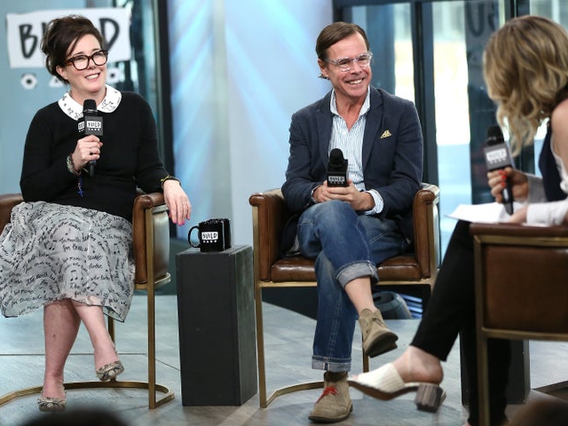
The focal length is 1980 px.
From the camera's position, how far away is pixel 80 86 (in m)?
7.32

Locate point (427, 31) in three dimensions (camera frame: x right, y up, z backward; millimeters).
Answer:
(932, 1180, -12896)

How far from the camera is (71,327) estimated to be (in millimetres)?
6949

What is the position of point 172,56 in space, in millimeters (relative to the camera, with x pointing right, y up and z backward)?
(-779, 1095, -13855)

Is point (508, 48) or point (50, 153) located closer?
point (508, 48)

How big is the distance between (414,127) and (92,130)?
1.17 meters

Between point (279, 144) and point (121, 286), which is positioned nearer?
point (121, 286)

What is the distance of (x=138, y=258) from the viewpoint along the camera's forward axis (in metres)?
7.08

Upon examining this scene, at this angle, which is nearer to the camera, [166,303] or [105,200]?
[105,200]

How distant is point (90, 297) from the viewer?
267 inches

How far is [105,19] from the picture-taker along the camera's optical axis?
1335 cm

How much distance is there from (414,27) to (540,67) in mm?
7872

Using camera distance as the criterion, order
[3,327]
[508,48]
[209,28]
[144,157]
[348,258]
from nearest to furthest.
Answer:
[508,48] < [348,258] < [144,157] < [3,327] < [209,28]

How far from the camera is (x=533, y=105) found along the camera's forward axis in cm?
501

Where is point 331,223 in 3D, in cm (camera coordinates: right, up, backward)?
(15, -3, -642)

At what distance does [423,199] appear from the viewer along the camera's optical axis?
22.2ft

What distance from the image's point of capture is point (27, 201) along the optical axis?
7272 mm

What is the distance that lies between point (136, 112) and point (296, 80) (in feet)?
17.2

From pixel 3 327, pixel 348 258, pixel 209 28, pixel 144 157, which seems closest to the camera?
pixel 348 258

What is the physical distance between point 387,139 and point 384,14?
243 inches

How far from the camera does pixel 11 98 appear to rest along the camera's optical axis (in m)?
13.3

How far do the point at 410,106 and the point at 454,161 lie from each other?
20.2 feet

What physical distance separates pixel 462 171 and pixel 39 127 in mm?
6542
